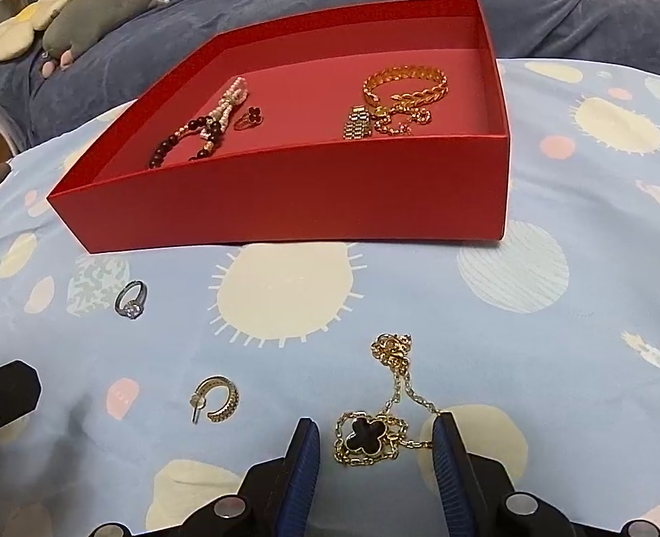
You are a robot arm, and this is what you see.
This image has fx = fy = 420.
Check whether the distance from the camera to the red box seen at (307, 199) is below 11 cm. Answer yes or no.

No.

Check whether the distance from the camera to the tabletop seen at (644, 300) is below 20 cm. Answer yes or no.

Yes.

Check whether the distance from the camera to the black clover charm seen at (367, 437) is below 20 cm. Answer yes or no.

Yes.

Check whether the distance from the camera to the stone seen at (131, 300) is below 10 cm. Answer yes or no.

No.

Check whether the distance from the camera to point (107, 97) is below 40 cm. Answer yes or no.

No.

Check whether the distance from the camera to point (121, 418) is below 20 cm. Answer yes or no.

Yes.

